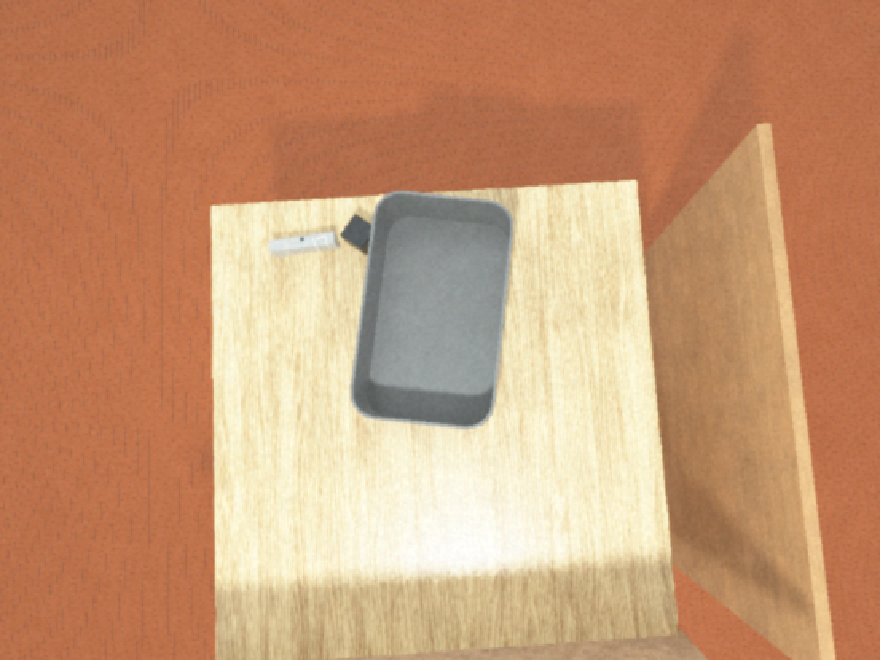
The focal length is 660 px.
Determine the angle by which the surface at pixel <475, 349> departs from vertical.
~90 deg

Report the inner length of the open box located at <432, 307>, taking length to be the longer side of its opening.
~0.35 m

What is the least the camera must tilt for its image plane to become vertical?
~81 deg

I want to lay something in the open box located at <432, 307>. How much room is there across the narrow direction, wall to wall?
~0.21 m

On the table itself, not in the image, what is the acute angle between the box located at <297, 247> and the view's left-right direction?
~8 deg

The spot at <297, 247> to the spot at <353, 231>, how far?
~0.10 m

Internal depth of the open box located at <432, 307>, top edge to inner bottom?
~0.12 m

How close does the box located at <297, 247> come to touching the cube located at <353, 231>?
~0.01 m

